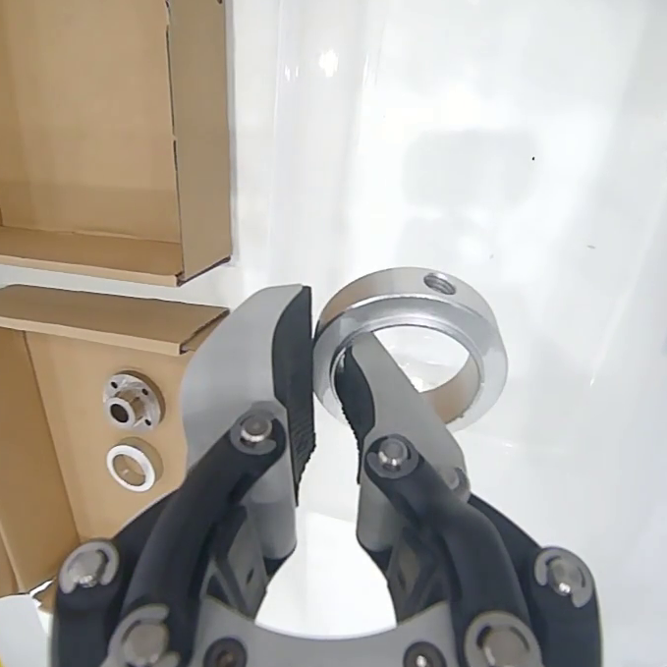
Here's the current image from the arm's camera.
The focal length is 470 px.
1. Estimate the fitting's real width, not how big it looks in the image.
Maybe 0.046 meters.
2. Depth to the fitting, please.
Close to 0.385 meters.
